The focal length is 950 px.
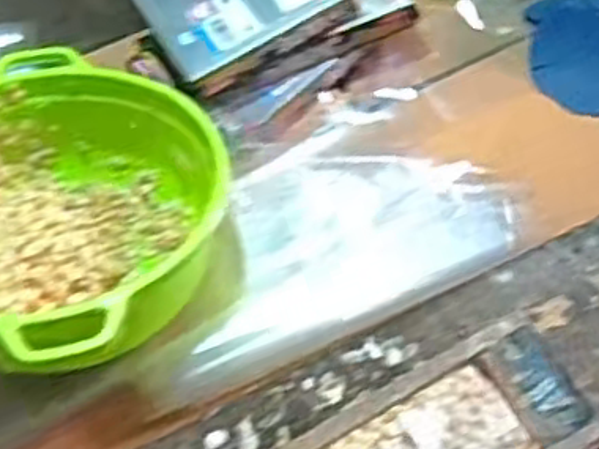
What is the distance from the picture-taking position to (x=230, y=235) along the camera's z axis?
67.2 cm

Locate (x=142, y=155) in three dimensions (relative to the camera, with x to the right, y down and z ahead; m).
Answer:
(-0.110, -0.051, 0.701)

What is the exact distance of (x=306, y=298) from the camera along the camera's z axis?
0.63 metres

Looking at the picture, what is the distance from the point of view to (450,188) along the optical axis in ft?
2.15

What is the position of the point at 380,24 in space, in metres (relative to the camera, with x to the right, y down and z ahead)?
(0.064, -0.159, 0.742)

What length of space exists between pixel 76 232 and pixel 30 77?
0.11 metres

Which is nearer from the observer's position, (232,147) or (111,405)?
(111,405)

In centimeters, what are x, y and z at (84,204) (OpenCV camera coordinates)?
(-14.9, -1.6, 70.1)

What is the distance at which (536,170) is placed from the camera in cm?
69.5

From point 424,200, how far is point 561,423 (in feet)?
0.67

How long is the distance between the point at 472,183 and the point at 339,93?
0.495 ft

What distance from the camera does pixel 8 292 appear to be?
62.1 cm

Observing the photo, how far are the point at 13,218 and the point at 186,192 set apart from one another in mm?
119

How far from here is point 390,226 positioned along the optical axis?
2.134 ft

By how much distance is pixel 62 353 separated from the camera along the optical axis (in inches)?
20.89

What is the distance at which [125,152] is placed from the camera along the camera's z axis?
0.70m

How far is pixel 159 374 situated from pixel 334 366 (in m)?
0.11

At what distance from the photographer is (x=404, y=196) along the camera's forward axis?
2.171 feet

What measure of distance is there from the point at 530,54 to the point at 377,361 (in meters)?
0.31
